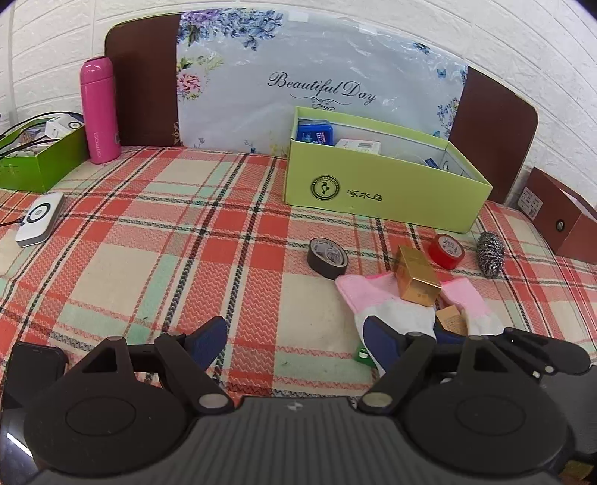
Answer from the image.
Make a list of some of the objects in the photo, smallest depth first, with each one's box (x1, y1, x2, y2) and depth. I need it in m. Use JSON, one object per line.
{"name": "gold box", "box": [395, 246, 441, 307], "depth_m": 0.220}
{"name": "gold box", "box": [436, 305, 468, 336], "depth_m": 0.221}
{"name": "black tape roll", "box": [307, 238, 348, 279], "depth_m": 0.266}
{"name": "pink thermos bottle", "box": [80, 57, 121, 164], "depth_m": 0.301}
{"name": "red round container", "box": [428, 234, 465, 270], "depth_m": 0.303}
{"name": "green box", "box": [284, 107, 493, 233], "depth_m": 0.303}
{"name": "blue package", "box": [296, 120, 333, 146], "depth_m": 0.367}

